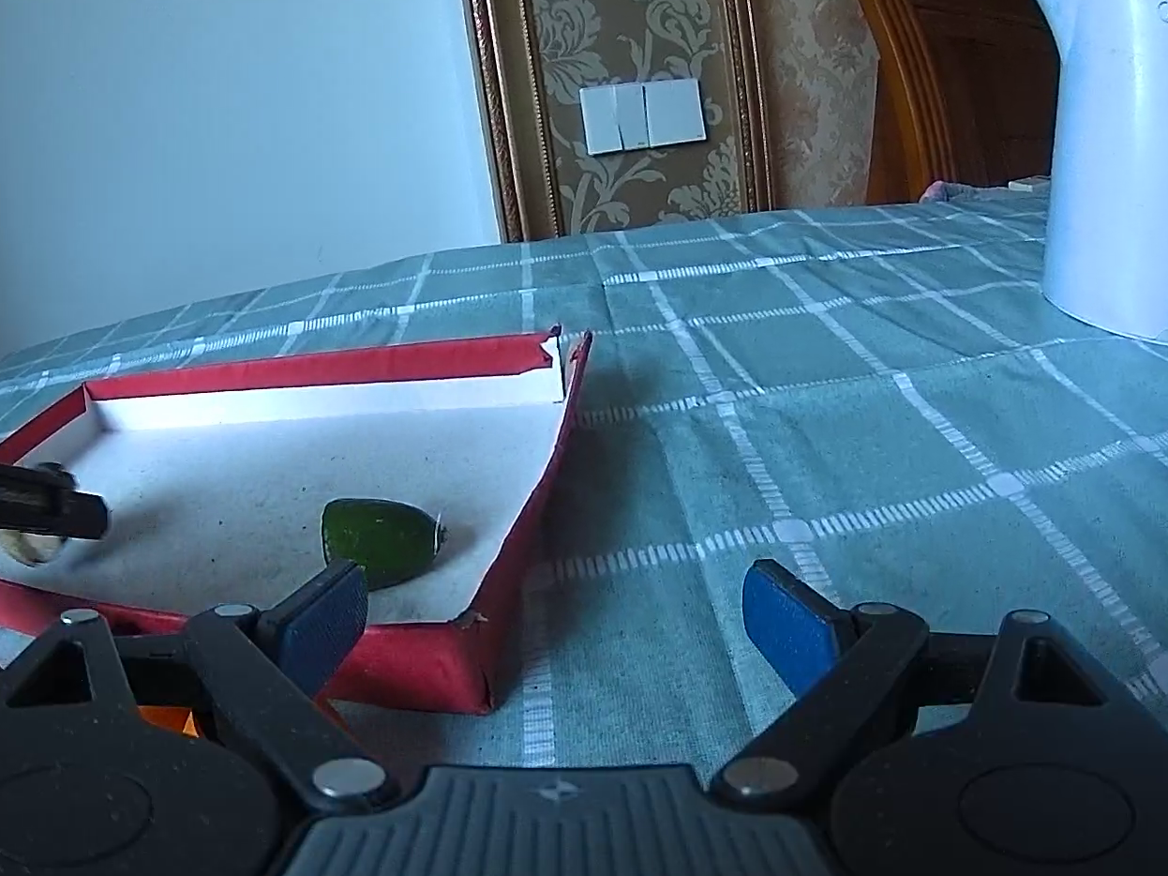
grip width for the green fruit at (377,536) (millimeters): 40
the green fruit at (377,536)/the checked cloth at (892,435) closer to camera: green fruit
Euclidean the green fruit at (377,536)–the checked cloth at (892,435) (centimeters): 21.1
